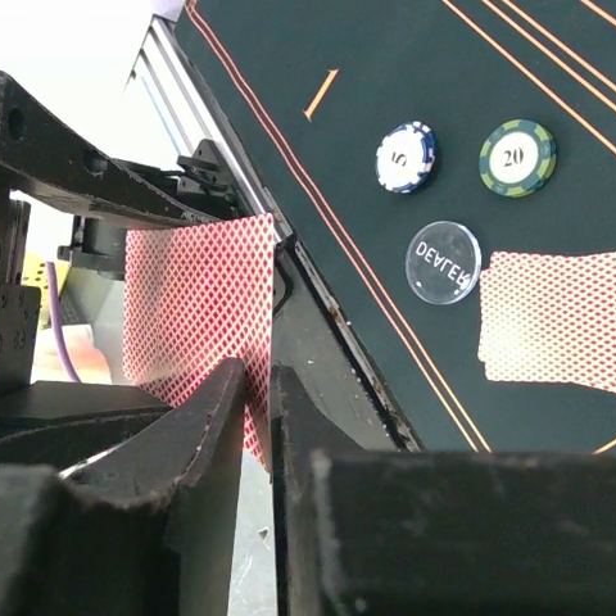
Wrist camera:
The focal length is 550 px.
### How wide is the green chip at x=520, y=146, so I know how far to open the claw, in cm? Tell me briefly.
3.9 cm

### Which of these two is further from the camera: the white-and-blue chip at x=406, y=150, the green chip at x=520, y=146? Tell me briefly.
It would be the white-and-blue chip.

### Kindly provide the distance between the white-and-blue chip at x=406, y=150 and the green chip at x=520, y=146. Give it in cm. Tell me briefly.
7.2 cm

